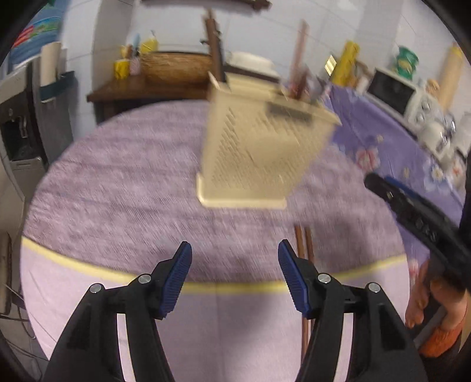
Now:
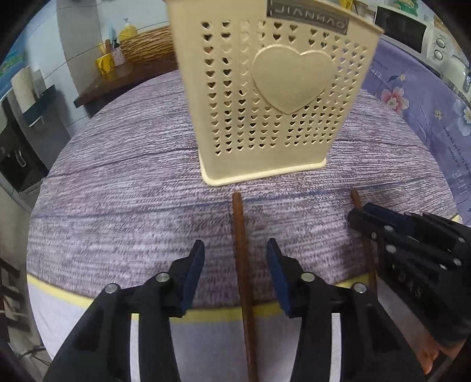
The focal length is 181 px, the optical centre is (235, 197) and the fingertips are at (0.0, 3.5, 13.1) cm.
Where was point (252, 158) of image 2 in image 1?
[235, 192]
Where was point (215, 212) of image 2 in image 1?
[204, 222]
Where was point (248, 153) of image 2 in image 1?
[234, 189]
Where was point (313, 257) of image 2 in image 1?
[267, 265]
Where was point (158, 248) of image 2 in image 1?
[162, 238]
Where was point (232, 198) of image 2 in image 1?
[216, 216]
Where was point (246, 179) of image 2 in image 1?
[228, 204]
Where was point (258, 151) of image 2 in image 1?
[240, 188]
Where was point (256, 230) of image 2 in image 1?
[231, 240]
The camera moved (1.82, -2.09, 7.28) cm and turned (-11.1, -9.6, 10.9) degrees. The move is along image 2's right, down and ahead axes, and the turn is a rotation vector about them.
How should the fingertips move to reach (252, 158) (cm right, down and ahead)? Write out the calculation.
Same point in image 1: (235, 192)
Lens distortion: small
With the camera's turn undone = (235, 192) rotated by (11.1, 9.6, -10.9) degrees = (261, 153)
Parallax in x = 261 − 252 = 9 px, too small to triangulate
Estimated depth ≈ 14.8 cm
Right of the camera = (x − centre x) × depth ÷ focal length = (252 − 235) × 14.8 ÷ 181 = 1.4 cm
Down from the camera = (y − centre y) × depth ÷ focal length = (158 − 197) × 14.8 ÷ 181 = -3.2 cm
From the fingertips = (right, down, depth) − fingertips = (1.4, -3.2, 14.8) − (0.0, 3.5, 13.1) = (1.4, -6.7, 1.7) cm
If I closed now, would that point be between the fingertips? no
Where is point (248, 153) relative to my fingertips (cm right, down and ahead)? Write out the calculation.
Same point in image 1: (234, 189)
Lens distortion: too large to triangulate
Estimated depth ≈ 14.2 cm
Right of the camera = (x − centre x) × depth ÷ focal length = (248 − 235) × 14.2 ÷ 181 = 1.0 cm
Down from the camera = (y − centre y) × depth ÷ focal length = (153 − 197) × 14.2 ÷ 181 = -3.5 cm
From the fingertips = (right, down, depth) − fingertips = (1.0, -3.5, 14.2) − (0.0, 3.5, 13.1) = (1.0, -7.0, 1.1) cm
If I closed now, would that point be between the fingertips? no
